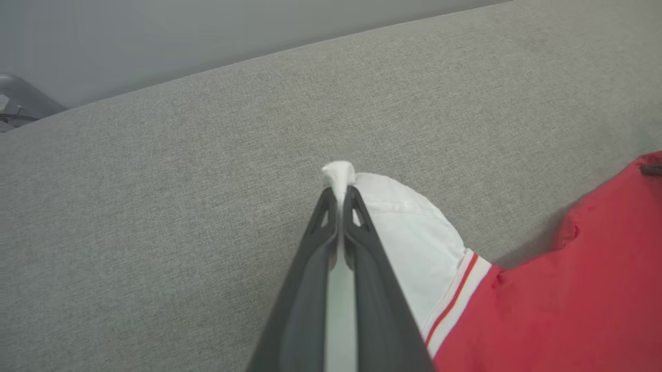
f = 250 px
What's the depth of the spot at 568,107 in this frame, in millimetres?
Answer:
242 mm
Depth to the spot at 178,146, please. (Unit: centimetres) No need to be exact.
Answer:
20 cm
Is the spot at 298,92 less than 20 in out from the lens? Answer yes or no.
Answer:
yes
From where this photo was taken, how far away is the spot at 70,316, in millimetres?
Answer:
155 mm
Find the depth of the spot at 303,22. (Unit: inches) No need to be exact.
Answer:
17 in
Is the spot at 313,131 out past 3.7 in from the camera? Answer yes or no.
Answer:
yes
